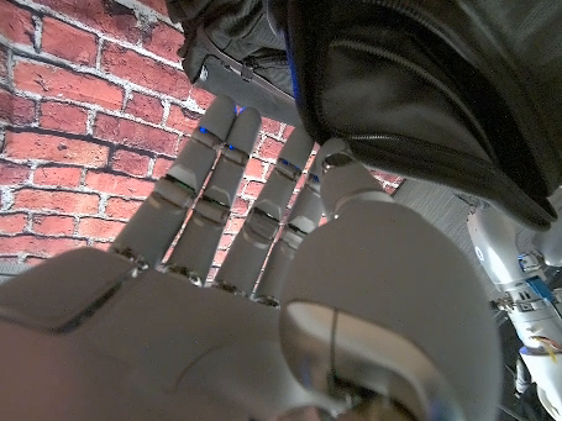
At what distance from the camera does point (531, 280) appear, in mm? About 360 millimeters
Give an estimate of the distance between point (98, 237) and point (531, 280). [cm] About 91.1 centimeters
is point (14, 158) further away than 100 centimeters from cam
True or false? False
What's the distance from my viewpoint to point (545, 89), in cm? About 15.0 centimeters
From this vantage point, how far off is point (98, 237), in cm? About 74.0 centimeters
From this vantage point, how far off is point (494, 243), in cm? About 37.9 centimeters
